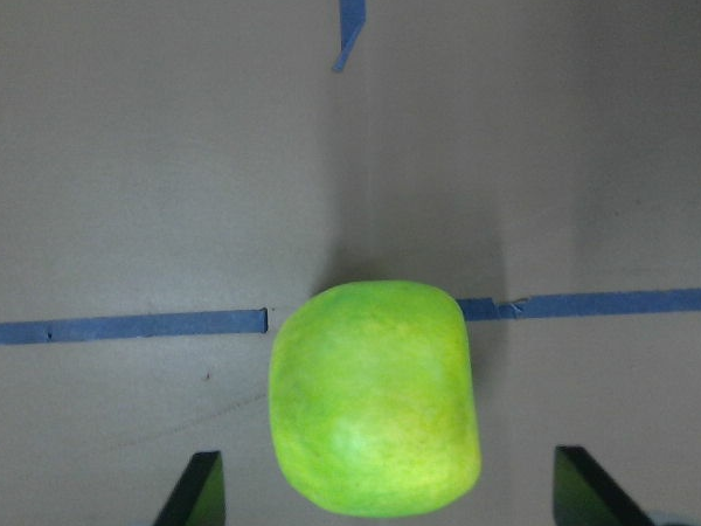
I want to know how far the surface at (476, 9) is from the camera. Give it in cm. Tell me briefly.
Close to 21.0 cm.
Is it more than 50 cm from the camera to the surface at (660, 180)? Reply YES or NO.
NO
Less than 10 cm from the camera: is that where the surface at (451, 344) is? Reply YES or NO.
NO
